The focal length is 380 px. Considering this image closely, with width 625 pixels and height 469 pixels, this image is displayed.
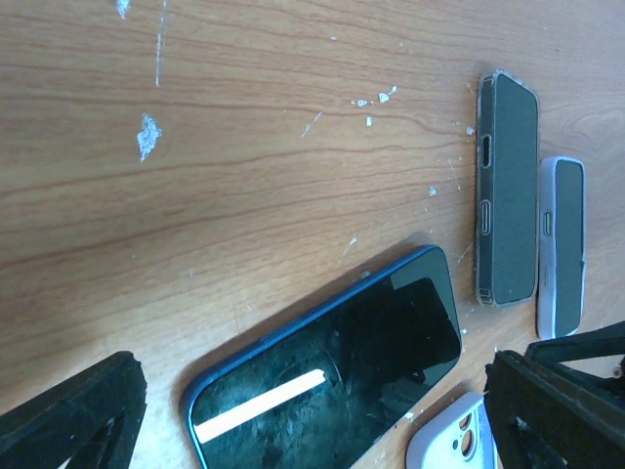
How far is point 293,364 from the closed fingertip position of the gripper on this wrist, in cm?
5.0

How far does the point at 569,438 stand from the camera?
6.4cm

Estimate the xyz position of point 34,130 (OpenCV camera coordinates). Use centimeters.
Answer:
(-7.1, -2.7, 9.7)

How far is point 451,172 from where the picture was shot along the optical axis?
22.2 centimetres

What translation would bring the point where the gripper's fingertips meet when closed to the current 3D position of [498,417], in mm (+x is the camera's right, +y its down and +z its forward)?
(43, 8, -7)

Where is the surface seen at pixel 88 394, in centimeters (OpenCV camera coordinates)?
(-4.2, 3.0, 7.3)

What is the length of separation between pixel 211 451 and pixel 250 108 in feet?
0.384

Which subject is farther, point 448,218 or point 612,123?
point 612,123

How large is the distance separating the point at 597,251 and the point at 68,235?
486 mm

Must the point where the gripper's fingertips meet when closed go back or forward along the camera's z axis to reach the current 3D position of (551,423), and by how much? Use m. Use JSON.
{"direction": "back", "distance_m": 0.026}

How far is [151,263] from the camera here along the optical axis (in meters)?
0.117

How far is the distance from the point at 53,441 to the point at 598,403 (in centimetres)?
9.3

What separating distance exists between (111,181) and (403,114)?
5.56 inches

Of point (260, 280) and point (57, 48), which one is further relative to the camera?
point (260, 280)

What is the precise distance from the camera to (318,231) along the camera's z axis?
15.9cm

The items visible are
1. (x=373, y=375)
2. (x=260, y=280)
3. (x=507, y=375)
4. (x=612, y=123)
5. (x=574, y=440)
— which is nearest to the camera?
(x=574, y=440)

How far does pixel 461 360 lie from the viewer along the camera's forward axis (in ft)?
0.771

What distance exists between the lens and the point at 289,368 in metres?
0.141

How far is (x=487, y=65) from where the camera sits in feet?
0.809

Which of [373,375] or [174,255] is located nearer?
[174,255]

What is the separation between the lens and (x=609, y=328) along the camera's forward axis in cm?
19.8

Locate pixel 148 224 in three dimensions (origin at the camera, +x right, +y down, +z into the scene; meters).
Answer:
(-0.049, -0.003, 0.116)

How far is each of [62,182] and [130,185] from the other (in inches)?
0.67

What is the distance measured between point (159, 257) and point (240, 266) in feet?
0.094

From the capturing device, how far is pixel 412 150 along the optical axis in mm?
198

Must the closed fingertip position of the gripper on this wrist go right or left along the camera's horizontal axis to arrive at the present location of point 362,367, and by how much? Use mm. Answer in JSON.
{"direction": "right", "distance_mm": 21}

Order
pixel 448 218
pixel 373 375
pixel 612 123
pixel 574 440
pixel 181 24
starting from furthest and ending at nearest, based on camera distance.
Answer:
pixel 612 123 → pixel 448 218 → pixel 373 375 → pixel 181 24 → pixel 574 440
